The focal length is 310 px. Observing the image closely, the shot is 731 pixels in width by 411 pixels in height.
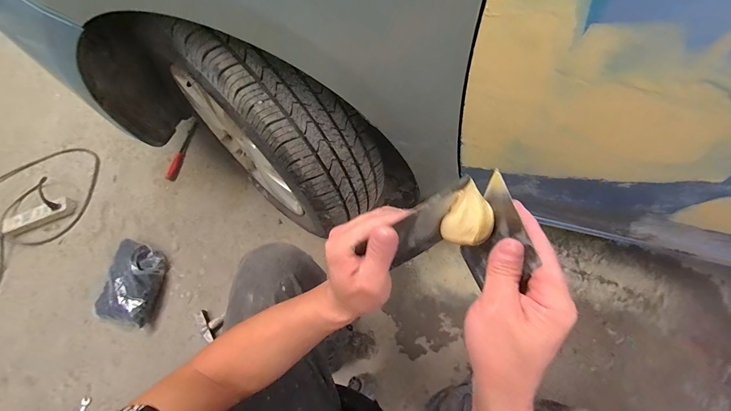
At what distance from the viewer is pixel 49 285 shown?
36.32 inches

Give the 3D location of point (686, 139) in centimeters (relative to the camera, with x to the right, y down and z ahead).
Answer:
(34.4, -7.1, 32.9)

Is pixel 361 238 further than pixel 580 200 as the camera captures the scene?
No

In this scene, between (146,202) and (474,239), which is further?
(146,202)

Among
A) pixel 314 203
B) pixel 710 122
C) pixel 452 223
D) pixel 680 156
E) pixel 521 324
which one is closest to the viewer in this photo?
pixel 521 324

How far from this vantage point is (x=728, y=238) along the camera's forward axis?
1.626ft

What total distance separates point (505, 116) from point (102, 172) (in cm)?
131.6

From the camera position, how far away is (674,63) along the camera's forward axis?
0.26 metres

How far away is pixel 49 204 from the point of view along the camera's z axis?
99.6 centimetres

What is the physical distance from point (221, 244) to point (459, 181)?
0.89 m

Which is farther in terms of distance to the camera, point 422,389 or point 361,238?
point 422,389

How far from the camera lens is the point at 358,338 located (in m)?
0.79

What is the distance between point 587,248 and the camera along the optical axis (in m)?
0.86

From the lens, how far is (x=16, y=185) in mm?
1076

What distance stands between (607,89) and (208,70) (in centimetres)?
49.8

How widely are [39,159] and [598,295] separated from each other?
1.90 metres

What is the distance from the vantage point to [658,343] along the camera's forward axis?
0.76 meters

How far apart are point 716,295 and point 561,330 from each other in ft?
3.29

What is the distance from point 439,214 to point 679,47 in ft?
0.79

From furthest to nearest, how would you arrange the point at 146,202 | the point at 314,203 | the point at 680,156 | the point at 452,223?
the point at 146,202 → the point at 314,203 → the point at 680,156 → the point at 452,223

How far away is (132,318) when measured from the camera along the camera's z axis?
82.0 cm

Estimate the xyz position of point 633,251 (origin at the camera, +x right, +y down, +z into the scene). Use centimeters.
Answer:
(74.0, 12.8, 84.8)

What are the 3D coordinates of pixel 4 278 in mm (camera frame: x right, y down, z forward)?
(-1090, 222, 929)
